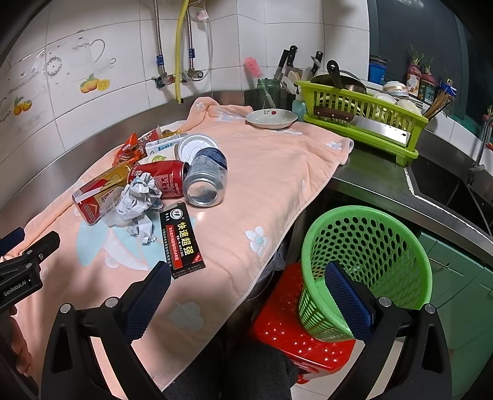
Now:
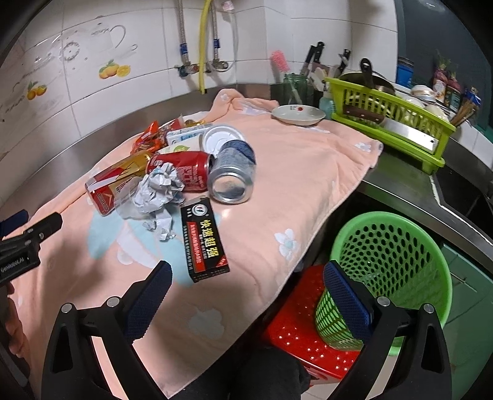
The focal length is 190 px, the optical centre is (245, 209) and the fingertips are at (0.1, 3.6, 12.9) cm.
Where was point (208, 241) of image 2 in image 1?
[184, 241]
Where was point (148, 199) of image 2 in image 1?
[129, 207]
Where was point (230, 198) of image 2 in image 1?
[204, 202]
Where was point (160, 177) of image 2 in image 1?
[140, 186]
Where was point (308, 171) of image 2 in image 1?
[278, 172]
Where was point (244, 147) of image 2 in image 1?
[215, 154]
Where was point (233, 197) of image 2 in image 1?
[206, 200]
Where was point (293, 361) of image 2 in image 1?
[278, 353]
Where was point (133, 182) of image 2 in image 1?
[116, 192]
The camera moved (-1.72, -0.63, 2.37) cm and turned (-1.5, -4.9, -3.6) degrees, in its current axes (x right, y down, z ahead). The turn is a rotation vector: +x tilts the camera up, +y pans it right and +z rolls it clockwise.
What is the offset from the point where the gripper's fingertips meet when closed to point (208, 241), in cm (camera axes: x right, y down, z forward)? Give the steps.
In image 1: (184, 241)
Lens distortion: small
Corrected for the turn = (184, 241) rotated by (1.5, 4.9, 3.6) degrees = (200, 232)
Parallax in y = 232 − 241 = -9 px, too small to triangulate
Depth ≈ 21.1 cm
Right of the camera ≈ -4.3 cm
Down from the camera ≈ 3.7 cm
From the fingertips = (right, down, depth) − fingertips = (-4.3, 3.7, 21.1) − (0.1, 3.6, 12.9) = (-4.4, 0.1, 8.2) cm
Is that point where the fingertips would close? no
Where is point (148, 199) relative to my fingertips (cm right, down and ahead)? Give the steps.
In image 1: (129, 207)
Lens distortion: too large to triangulate
Depth ≈ 21.8 cm
Right of the camera ≈ -12.4 cm
Down from the camera ≈ -1.2 cm
From the fingertips = (right, down, depth) − fingertips = (-12.4, -1.2, 21.8) − (0.1, 3.6, 12.9) = (-12.5, -4.8, 8.9) cm
Is that point where the fingertips would close? no
